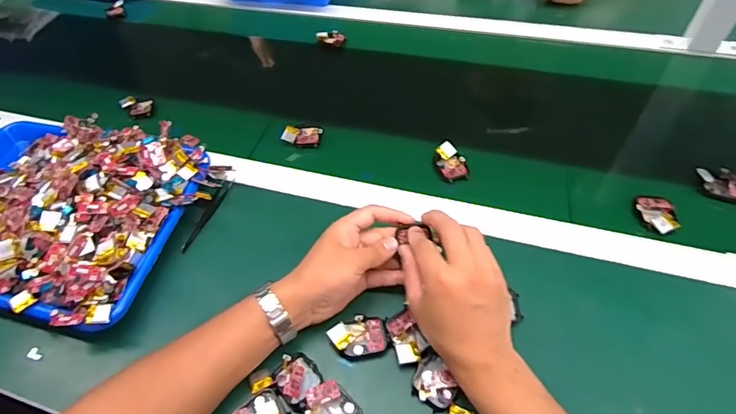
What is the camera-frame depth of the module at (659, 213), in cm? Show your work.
Edge pixels: (634, 209), (675, 209)
Physical size across the line of sight ≈ 4.6 cm
Size in the image = 675 - 634 = 41 px
Focal length ≈ 460 px
Depth = focal length × physical size / size in the image = 460 × 4.6 / 41 = 51.6 cm
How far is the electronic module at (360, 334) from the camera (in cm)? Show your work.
Edge pixels: (329, 340), (384, 324)
Physical size across the line of sight ≈ 5.5 cm
Size in the image = √((384 - 329)² + (340 - 324)²) = 57 px
Depth = focal length × physical size / size in the image = 460 × 5.5 / 57 = 44.4 cm
